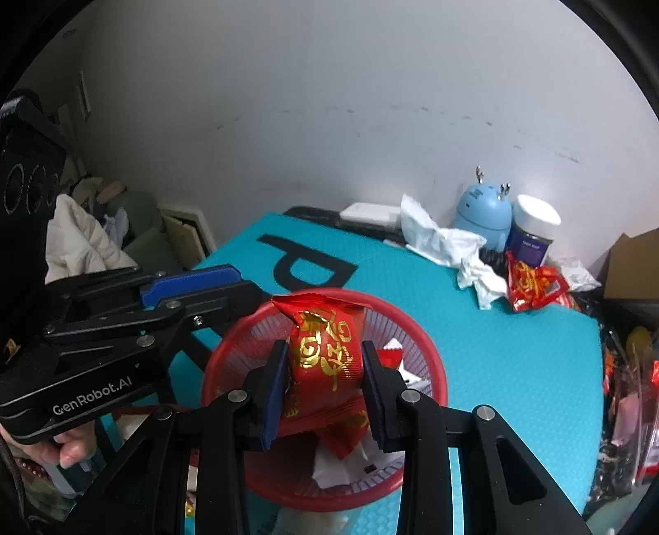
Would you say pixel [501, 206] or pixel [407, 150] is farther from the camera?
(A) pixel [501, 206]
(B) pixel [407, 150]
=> B
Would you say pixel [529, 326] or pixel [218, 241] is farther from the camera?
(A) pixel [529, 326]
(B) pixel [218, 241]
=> B
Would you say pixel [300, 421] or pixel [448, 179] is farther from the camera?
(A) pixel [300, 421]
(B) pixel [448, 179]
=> B
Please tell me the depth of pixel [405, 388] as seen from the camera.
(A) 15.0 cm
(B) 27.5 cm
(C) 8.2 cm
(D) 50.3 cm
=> C
